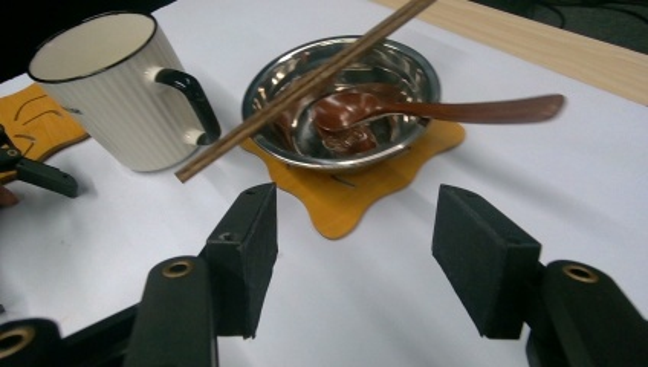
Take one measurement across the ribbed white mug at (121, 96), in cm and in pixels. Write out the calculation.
Physical span: about 8.0 cm
Opposite edges: (82, 124), (177, 58)
Span in pixels = sqrt((177 - 82)^2 + (124 - 58)^2) = 116 px
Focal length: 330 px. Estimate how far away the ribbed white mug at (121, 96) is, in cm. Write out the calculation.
Distance = focal length * physical span / span in pixels = 330 * 8.0 / 116 = 22.8 cm
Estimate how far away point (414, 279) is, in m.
0.198
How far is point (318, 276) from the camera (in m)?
0.208
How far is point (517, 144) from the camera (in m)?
0.247
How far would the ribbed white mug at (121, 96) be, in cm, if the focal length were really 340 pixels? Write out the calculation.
Distance = focal length * physical span / span in pixels = 340 * 8.0 / 116 = 23.4 cm
